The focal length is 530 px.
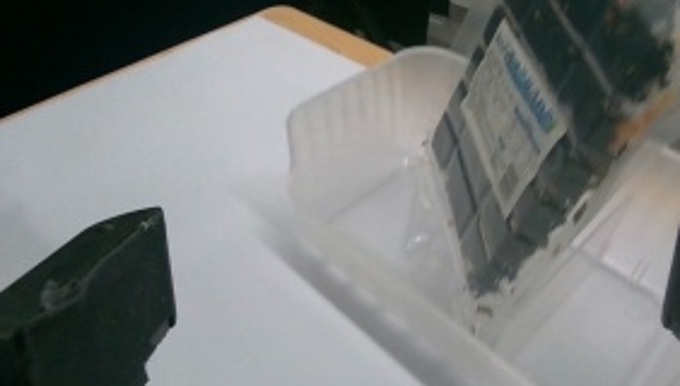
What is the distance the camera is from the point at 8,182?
416 mm

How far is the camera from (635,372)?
0.278m

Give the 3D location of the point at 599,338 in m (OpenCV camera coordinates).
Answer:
(0.151, 0.085, 0.294)

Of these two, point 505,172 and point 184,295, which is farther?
point 184,295

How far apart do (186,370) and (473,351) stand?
15.9 centimetres

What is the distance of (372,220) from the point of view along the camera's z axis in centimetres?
36.9

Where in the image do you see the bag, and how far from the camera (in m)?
(572, 78), 0.215 m

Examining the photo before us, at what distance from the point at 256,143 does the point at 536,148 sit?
10.11 inches

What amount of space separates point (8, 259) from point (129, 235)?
0.340m

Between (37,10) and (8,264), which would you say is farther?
(37,10)

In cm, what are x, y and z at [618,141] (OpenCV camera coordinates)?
(10.8, -2.0, 19.6)

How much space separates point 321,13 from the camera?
156.3cm

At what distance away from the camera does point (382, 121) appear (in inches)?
14.78

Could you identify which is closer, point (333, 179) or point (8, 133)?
point (333, 179)

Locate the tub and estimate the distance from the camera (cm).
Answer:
(370, 136), 37.1 cm

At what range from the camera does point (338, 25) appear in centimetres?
159.0

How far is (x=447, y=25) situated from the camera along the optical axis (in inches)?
75.66

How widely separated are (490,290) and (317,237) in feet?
0.368

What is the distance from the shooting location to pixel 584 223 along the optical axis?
0.721 feet
